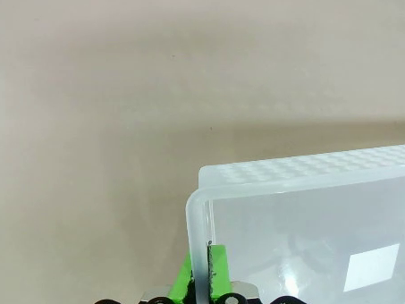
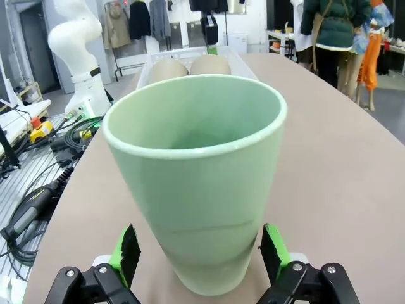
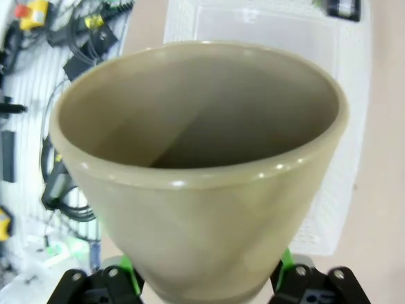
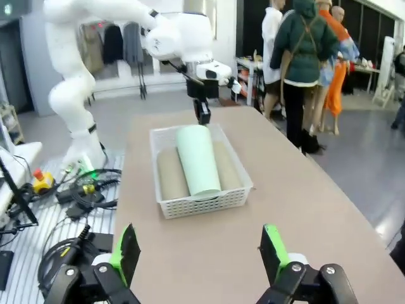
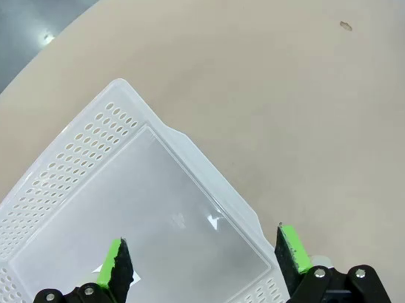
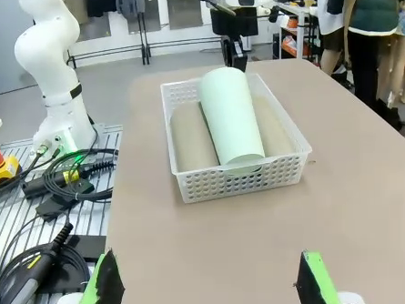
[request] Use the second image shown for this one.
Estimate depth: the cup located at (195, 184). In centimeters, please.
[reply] 7.8 centimeters
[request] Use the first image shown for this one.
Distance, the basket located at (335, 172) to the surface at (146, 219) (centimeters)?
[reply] 14.0 centimeters
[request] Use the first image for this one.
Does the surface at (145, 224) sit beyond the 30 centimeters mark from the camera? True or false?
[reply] false
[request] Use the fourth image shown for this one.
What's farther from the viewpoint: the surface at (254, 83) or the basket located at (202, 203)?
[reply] the surface at (254, 83)
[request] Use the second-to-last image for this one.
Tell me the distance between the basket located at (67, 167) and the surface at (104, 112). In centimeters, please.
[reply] 6.5 centimeters
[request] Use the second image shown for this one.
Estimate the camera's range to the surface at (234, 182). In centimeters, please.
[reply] 8.2 centimeters
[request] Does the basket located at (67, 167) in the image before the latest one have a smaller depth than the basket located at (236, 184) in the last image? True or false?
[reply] true
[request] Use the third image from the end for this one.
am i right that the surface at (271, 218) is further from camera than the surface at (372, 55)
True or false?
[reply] false
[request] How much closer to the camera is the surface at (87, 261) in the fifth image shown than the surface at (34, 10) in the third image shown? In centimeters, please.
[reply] 22.9 centimeters
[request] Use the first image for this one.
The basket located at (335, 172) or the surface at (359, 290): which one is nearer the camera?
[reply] the basket located at (335, 172)
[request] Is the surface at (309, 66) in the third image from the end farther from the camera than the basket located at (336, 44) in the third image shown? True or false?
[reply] true
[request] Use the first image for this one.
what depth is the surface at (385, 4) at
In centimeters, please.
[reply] 18.9 centimeters
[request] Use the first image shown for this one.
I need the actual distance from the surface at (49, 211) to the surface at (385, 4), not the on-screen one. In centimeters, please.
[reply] 29.2 centimeters
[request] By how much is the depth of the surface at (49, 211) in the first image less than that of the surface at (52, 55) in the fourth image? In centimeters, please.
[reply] 38.8 centimeters
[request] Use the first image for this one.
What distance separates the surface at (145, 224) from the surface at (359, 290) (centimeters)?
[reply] 18.3 centimeters
